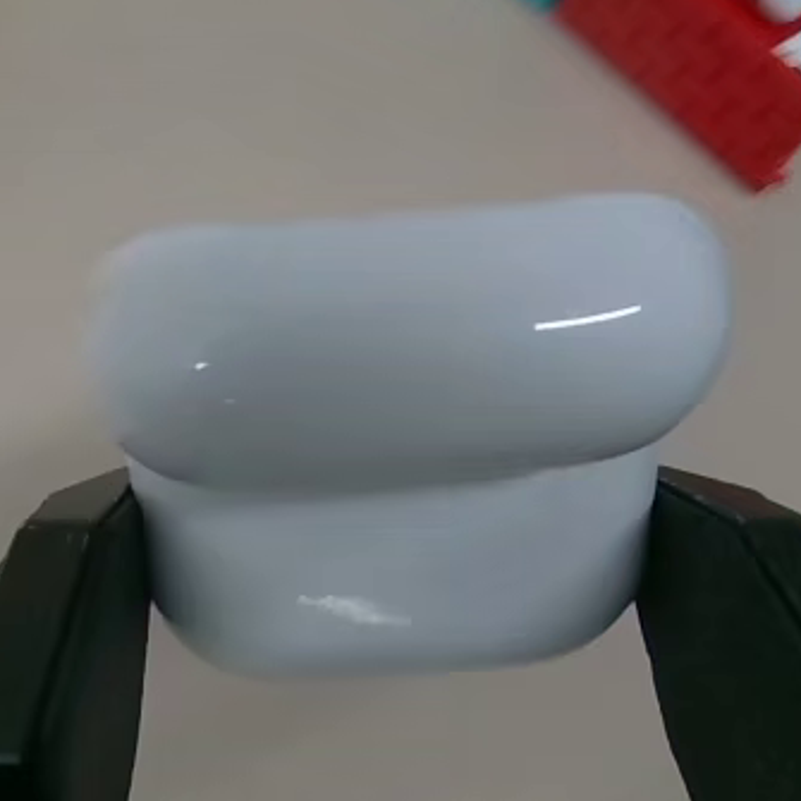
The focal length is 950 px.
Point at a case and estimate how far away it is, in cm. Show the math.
Position in the image: (402, 422)
Endpoints: (126, 462), (682, 420)
Size in the image = sqrt((682 - 126)^2 + (462 - 420)^2) = 558 px
True size: about 4.5 cm
Distance from the camera = focal length * true size / size in the image = 950 * 4.5 / 558 = 7.7 cm
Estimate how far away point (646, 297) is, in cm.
7.2
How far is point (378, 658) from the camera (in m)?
0.09
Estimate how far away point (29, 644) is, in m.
0.07
